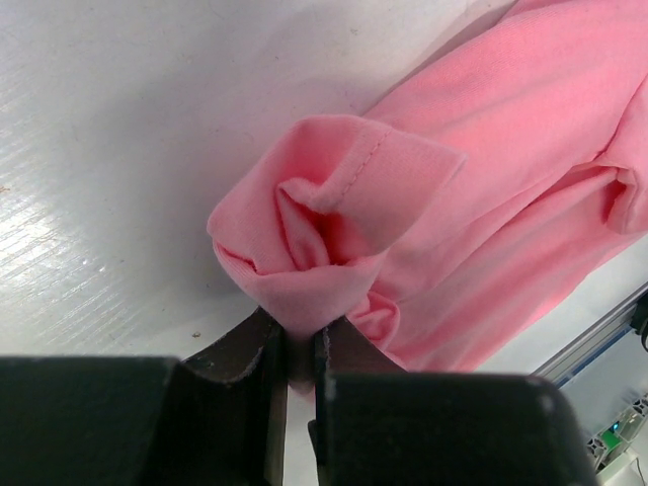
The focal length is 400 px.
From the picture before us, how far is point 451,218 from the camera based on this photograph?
16.6 cm

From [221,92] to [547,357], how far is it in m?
0.370

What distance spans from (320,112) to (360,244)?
41mm

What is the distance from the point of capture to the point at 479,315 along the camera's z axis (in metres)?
0.221

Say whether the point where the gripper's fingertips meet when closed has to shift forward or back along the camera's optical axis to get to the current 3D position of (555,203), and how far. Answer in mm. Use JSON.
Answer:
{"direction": "forward", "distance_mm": 47}

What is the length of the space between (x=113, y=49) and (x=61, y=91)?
0.049 feet

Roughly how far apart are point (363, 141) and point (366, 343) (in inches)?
2.01

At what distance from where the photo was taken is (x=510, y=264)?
0.215 m

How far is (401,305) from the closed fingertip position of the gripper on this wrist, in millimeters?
59

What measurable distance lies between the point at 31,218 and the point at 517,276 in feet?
0.728

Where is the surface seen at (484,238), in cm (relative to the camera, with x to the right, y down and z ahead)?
(7.7, -0.3, 18.7)

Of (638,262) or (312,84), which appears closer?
(312,84)

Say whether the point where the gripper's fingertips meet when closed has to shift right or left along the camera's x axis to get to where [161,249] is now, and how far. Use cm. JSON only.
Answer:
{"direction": "left", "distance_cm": 4.2}

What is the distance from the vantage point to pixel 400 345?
207mm

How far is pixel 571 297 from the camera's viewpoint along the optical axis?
0.299 m

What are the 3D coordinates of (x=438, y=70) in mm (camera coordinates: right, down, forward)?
(38, -57, 128)

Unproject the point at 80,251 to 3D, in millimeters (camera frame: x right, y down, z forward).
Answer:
(-66, 2, 108)

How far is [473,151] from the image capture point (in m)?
0.153

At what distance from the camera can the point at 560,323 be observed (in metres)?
0.320

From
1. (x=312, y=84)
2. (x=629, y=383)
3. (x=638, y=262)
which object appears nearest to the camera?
(x=312, y=84)

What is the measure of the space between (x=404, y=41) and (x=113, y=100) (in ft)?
0.272

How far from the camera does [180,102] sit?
0.099 m

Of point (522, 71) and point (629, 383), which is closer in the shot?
point (522, 71)

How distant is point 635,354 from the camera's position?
0.513m

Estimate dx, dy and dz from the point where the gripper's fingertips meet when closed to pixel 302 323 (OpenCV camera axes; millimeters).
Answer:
(0, 4, -39)

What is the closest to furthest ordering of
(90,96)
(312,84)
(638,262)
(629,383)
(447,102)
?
(90,96)
(312,84)
(447,102)
(638,262)
(629,383)

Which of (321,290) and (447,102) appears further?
(447,102)
